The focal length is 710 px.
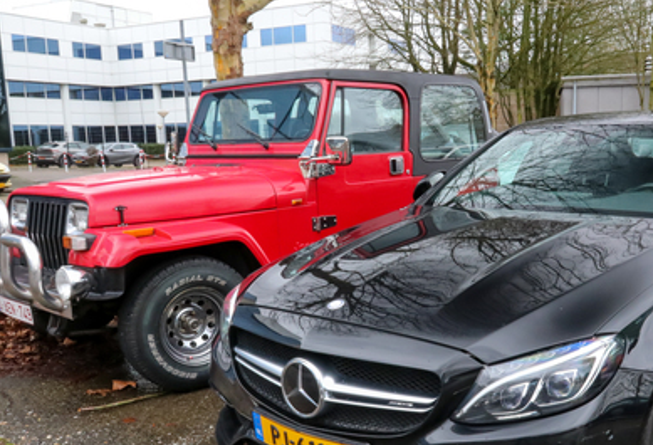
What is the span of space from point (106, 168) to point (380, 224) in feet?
119

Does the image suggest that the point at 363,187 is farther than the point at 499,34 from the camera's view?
No

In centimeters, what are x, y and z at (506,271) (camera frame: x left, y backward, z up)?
(-66, -258, -18)

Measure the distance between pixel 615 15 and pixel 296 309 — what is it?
2096cm

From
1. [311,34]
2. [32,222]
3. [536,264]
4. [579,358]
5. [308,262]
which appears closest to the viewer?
[579,358]

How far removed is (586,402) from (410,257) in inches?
41.2

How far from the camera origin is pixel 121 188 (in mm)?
4121

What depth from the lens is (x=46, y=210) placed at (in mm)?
4304

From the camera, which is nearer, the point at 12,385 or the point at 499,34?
the point at 12,385

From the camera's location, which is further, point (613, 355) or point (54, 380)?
point (54, 380)

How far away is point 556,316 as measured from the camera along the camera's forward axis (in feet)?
7.32

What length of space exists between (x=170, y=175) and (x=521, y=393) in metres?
3.14

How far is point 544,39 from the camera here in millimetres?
20314

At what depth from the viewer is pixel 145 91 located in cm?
5714

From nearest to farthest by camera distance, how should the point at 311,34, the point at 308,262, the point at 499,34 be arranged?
1. the point at 308,262
2. the point at 499,34
3. the point at 311,34

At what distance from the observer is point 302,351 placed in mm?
2495

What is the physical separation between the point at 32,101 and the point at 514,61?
41526mm

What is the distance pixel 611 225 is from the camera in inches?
117

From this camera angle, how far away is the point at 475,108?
6.04m

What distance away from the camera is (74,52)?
55376mm

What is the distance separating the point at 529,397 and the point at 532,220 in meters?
1.26

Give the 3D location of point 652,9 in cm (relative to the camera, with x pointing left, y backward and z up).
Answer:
(-1000, -2147, 655)

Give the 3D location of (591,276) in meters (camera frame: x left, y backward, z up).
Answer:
(-0.94, -2.44, -0.19)
